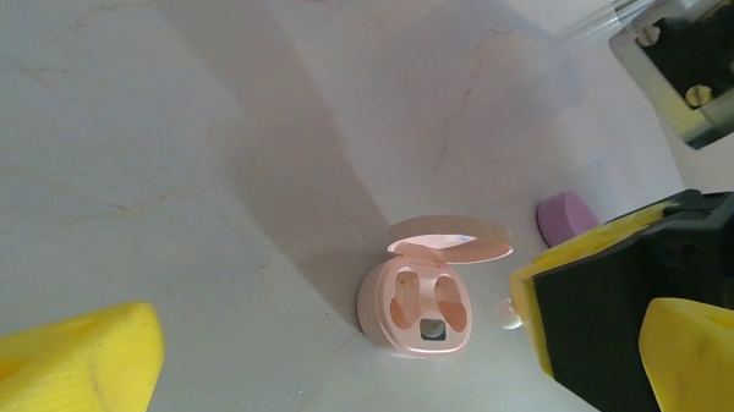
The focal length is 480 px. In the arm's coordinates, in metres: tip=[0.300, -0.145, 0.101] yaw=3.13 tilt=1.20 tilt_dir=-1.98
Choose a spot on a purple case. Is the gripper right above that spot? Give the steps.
Purple case: at (567, 217)
Where the gripper would land: (196, 374)
Offset right in the image ≈ 0.216 m
Offset up in the image ≈ 0.114 m
Image right, in the arm's axes = (cos(yaw), sin(yaw)) = (cos(3.13), sin(3.13)) = (-1.000, 0.012)
Image up, in the arm's axes = (-sin(yaw), cos(yaw)) = (-0.012, -1.000)
Move = offset right × image right + offset up × image up = 0.216 × (-1.000, 0.012) + 0.114 × (-0.012, -1.000) = (-0.217, -0.111) m
Target = tip + move = (0.300, -0.145) + (-0.217, -0.111) = (0.083, -0.256) m
Distance to move = √((-0.217)² + (-0.111)²) = 0.244 m
Lined up (within 0.02 m)? 0.244 ≥ 0.02, so no
